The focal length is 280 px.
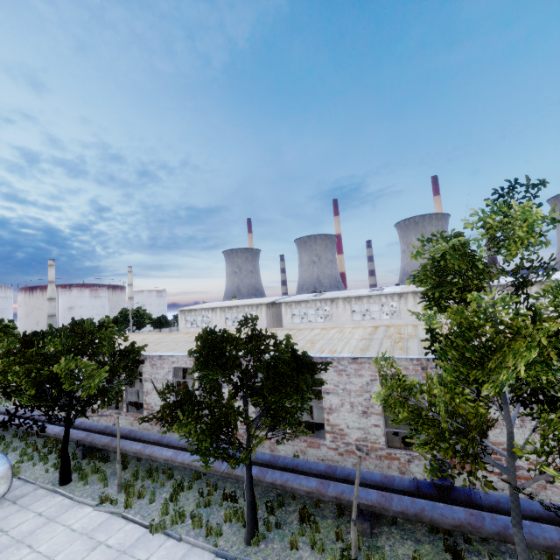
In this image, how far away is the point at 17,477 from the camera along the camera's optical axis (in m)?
13.8

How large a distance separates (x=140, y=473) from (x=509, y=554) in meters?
14.4

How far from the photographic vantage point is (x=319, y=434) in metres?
15.6

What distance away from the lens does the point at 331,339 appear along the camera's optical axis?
15.9 metres

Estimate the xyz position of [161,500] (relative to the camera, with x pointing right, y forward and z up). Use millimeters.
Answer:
(-4800, 11336, -8945)

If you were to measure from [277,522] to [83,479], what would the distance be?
9.92 metres

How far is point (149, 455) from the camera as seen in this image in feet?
42.6

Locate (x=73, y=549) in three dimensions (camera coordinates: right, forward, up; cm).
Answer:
(-681, 922, -889)

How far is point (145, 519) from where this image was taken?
34.1 feet

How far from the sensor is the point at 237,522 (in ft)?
32.3

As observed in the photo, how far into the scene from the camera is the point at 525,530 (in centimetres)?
729

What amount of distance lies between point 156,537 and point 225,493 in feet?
8.54

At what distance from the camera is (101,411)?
19719 mm

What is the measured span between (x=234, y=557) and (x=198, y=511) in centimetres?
286

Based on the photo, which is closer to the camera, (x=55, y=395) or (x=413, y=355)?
(x=413, y=355)

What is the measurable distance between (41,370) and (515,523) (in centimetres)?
1704

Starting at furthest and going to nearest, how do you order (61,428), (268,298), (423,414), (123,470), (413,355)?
(268,298) → (61,428) → (123,470) → (413,355) → (423,414)

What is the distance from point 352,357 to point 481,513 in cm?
612

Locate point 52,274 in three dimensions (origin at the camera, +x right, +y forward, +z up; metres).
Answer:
(-64.57, 79.62, 1.62)

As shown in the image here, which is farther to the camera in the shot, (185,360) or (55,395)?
(185,360)

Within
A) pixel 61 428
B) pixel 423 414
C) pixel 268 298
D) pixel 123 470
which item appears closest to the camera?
pixel 423 414

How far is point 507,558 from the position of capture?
7840 mm

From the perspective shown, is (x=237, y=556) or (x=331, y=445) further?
(x=331, y=445)
